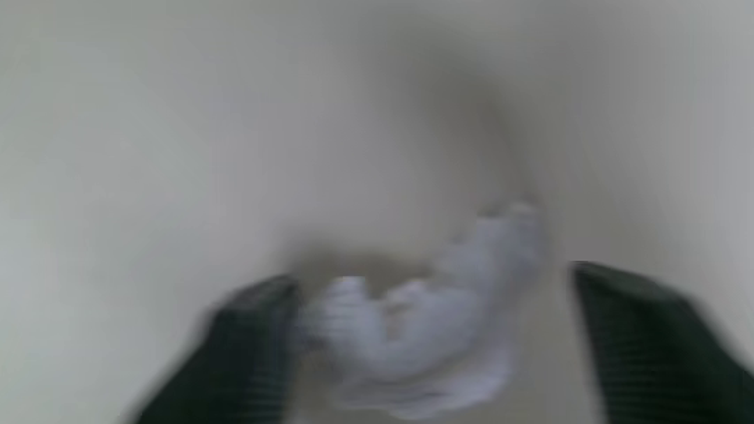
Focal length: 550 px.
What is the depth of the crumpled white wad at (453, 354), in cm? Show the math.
Actual span ≈ 2.5 cm
Edge pixels: (419, 276), (475, 403)
Span in the image = sqrt((475 - 419)^2 + (403 - 276)^2) = 139 px
Distance from the camera = focal length * actual span / span in the image = 550 * 2.5 / 139 = 9.9 cm
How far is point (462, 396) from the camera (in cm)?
9.6
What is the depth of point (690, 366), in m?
0.067
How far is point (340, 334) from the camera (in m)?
0.093
